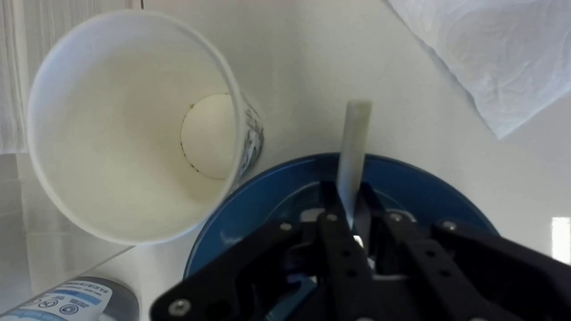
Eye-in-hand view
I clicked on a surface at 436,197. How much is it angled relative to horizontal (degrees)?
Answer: 20 degrees.
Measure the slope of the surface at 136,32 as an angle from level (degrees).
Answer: 80 degrees.
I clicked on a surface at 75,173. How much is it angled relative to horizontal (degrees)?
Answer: 71 degrees.
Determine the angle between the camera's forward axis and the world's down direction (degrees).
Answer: 9 degrees.
